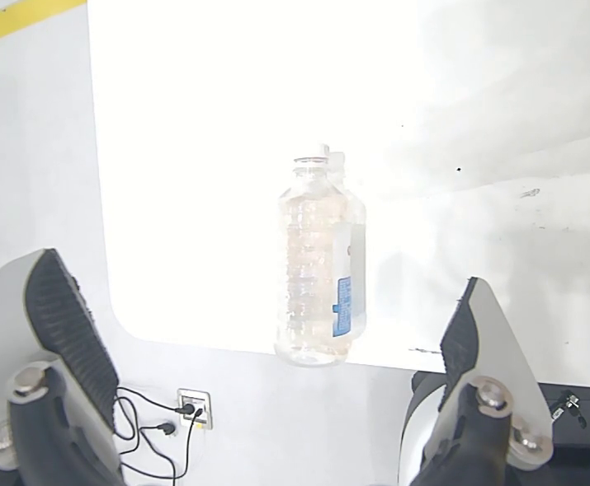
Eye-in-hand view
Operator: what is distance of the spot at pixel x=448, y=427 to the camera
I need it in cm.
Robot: 9.1 cm.
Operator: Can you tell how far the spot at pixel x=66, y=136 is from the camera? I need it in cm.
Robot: 119.1 cm.
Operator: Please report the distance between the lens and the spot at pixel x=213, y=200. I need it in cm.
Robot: 39.7 cm.
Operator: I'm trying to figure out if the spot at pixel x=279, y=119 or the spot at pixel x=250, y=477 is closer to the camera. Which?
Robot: The spot at pixel x=279, y=119.
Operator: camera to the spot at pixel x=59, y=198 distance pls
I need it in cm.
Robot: 120.9 cm.
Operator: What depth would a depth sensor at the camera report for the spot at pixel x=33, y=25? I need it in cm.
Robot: 121.5 cm.
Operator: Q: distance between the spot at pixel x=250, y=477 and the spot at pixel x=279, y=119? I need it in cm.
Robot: 106.4 cm.
